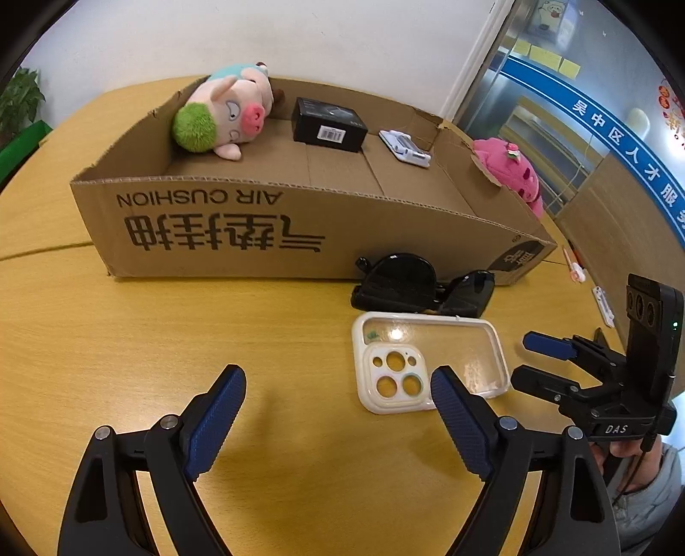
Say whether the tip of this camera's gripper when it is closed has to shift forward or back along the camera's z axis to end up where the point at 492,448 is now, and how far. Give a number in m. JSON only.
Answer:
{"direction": "back", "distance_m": 0.071}

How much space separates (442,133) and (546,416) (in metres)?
0.497

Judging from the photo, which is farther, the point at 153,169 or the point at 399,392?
the point at 153,169

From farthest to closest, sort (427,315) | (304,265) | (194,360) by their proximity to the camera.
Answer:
1. (427,315)
2. (304,265)
3. (194,360)

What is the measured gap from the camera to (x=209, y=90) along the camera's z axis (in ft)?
0.632

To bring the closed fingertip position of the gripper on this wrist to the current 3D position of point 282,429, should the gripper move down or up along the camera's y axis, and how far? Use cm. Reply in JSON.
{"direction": "down", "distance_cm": 4.5}

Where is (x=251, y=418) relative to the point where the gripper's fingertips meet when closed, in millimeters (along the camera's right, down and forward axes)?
(-51, 38, 7)

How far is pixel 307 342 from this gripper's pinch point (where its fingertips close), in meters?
0.050

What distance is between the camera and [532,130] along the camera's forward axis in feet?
1.953

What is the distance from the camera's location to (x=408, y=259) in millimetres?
179

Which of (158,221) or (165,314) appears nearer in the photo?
(158,221)

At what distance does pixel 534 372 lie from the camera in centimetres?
13.4

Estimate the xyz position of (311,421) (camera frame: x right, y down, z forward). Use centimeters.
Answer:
(-1.6, 7.7, 14.7)

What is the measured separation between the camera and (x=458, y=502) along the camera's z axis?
0.431ft

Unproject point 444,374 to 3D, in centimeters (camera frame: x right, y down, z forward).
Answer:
(4.5, 3.4, 10.1)

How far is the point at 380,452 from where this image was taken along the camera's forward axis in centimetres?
14.5

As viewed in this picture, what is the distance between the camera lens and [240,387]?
106 mm

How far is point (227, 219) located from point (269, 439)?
5.06 inches

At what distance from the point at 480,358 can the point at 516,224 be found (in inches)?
7.90

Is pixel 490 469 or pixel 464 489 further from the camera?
pixel 464 489

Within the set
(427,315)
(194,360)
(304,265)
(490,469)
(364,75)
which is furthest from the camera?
(364,75)

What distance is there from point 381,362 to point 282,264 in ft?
0.311

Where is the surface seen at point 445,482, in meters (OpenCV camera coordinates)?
(0.076, 0.132, 0.140)

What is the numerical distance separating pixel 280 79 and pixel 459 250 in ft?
1.237

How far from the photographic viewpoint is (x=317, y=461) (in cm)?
13.3

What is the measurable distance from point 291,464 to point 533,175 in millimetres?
628

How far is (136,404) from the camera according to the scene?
0.382ft
